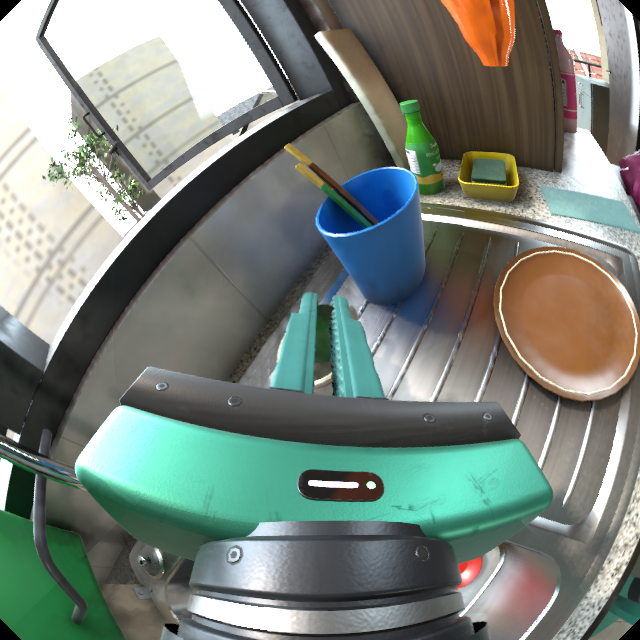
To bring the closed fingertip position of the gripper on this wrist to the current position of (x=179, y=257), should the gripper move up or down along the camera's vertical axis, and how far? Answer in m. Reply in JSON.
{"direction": "up", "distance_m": 0.065}

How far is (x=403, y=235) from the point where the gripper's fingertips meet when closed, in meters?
0.121

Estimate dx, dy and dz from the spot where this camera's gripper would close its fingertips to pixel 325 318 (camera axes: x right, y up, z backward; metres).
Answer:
(0.002, -0.008, 0.000)

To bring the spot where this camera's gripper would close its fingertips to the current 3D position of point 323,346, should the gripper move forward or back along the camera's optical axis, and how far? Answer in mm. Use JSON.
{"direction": "forward", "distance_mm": 62}

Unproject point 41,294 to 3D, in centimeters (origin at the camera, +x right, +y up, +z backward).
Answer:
(-533.1, 48.8, -300.2)

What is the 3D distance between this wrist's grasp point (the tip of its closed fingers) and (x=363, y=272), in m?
0.099

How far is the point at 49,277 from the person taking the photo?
307.9cm

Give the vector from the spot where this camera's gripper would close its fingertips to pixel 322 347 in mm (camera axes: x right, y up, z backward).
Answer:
(0, -38, -63)

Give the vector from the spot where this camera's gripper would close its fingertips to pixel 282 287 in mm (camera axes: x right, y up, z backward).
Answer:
(-63, 43, -209)

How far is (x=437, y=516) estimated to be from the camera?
42 millimetres

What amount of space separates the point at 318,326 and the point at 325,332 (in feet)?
0.034

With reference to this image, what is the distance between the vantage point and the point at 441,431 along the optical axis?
0.068 metres

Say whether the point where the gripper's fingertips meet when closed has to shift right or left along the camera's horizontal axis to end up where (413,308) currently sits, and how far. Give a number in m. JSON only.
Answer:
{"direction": "right", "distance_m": 0.115}

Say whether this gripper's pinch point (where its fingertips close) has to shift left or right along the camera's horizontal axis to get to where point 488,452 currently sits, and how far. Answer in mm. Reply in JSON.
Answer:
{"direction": "right", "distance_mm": 46}

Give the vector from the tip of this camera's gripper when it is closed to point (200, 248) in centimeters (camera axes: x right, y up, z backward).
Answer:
(-15.0, 7.9, -8.6)

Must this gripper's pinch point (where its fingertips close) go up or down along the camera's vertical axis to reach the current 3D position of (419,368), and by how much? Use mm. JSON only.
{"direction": "down", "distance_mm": 62}

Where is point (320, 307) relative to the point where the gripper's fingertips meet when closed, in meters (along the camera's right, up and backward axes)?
(-0.002, 0.000, 0.021)

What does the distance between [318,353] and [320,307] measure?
102mm

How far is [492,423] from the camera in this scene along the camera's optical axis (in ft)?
0.232
